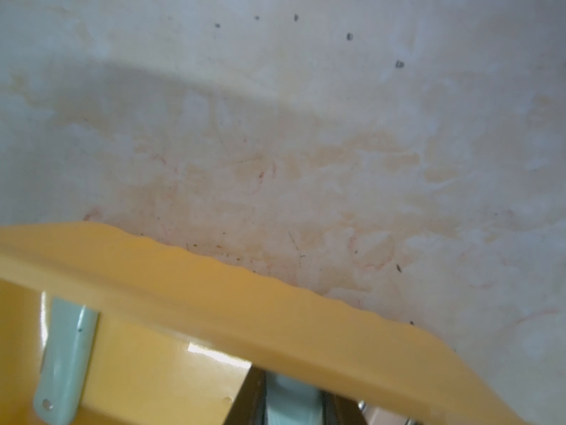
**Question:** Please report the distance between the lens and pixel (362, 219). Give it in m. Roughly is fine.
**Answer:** About 0.11 m

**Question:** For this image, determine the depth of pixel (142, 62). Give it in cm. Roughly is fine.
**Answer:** About 11 cm

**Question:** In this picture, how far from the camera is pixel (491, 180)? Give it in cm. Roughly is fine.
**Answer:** About 10 cm

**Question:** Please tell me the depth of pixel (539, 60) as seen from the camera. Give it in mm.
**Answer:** About 88 mm

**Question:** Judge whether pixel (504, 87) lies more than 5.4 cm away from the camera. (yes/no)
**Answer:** Yes

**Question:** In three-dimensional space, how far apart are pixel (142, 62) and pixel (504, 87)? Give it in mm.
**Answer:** About 153 mm

